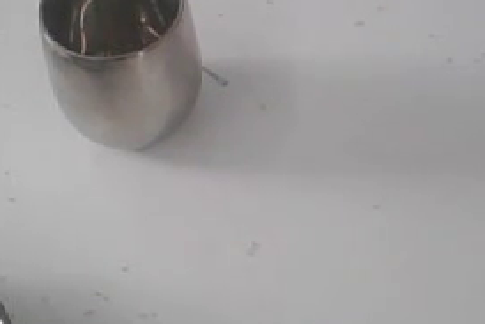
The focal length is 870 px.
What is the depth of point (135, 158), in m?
0.446
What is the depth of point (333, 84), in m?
0.463
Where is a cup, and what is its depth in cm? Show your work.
Position in the image: (115, 23)
Edges: (49, 69), (193, 33)
Size in the image = sqrt((193 - 49)^2 + (69 - 33)^2) = 148 px
Real size ≈ 6.9 cm
Depth = focal length * real size / size in the image = 870 * 6.9 / 148 = 40.6 cm
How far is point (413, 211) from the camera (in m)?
0.416
